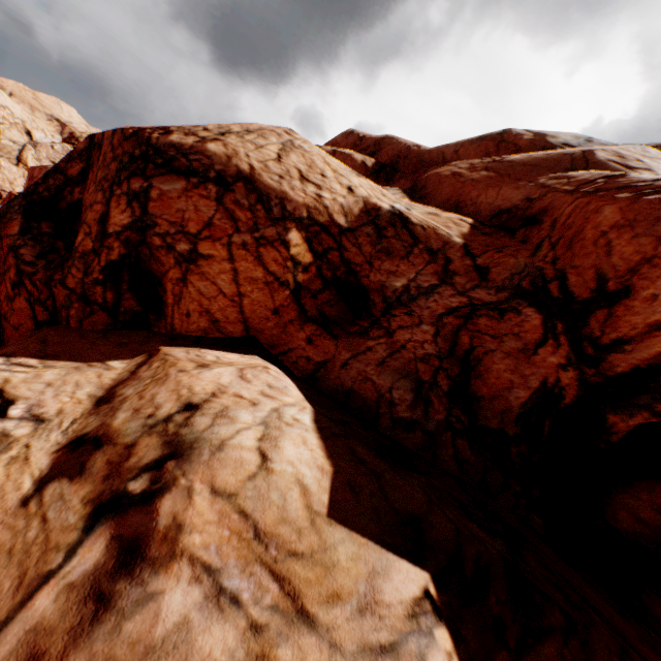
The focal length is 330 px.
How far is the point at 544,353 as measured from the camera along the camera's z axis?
7754 millimetres

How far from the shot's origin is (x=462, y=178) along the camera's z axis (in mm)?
14281

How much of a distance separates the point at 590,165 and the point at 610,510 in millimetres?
11137

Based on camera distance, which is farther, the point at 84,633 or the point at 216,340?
the point at 216,340

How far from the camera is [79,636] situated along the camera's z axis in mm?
2980

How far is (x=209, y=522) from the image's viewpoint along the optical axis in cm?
378

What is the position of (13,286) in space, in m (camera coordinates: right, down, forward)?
(-9.29, -1.29, 9.70)

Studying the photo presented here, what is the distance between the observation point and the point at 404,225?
9414 millimetres

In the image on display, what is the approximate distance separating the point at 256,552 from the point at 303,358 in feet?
17.0

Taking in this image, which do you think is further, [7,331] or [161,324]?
[7,331]

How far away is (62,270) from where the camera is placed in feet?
30.6

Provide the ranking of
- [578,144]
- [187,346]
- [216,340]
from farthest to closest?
[578,144], [216,340], [187,346]

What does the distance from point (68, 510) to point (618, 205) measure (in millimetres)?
11114

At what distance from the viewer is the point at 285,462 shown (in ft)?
15.0

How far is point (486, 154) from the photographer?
1734cm

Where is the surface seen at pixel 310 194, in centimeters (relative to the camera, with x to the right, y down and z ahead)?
(-54, -362, 881)

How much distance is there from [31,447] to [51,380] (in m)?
1.92

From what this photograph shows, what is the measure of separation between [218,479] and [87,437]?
2426 mm

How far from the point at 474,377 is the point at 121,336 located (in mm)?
8885

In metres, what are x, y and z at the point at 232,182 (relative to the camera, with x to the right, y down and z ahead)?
(-2.51, -3.82, 8.52)

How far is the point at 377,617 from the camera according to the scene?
3.50 m

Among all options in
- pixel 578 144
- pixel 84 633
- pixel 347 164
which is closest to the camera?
pixel 84 633

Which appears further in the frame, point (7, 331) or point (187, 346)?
point (7, 331)
